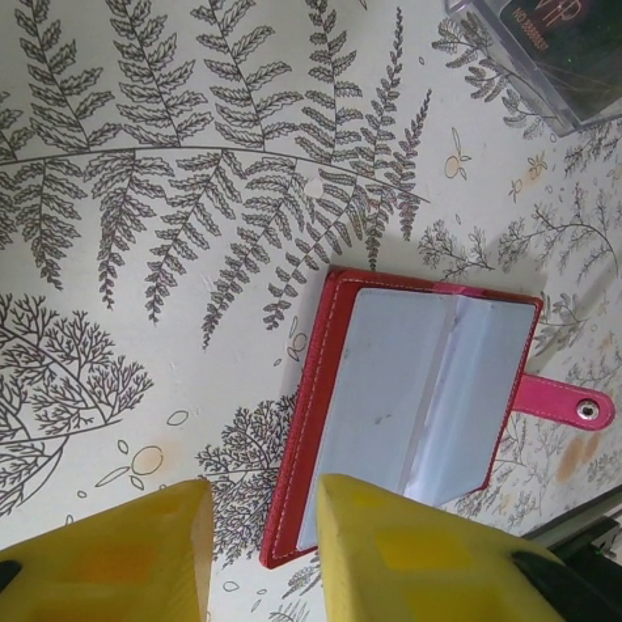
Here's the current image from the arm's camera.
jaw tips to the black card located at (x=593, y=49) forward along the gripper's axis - 13 cm
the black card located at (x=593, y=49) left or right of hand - Right
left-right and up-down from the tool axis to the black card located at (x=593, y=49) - Right: 11 cm, up: 8 cm
